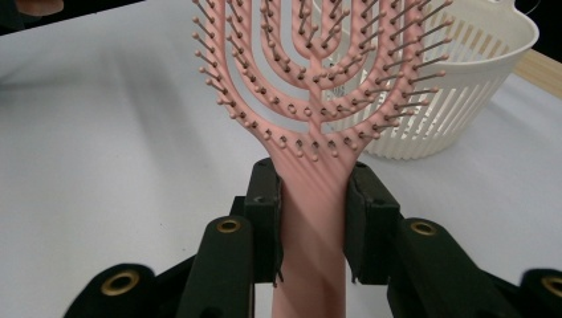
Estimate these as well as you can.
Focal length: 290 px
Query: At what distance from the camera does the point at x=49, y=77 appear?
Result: It's roughly 33.7 centimetres from the lens.
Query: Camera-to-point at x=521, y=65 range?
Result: Its depth is about 34.7 centimetres.
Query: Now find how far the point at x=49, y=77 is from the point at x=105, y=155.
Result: I get 16.3 centimetres.
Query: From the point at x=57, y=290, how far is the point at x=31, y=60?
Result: Straight line: 31.5 centimetres.
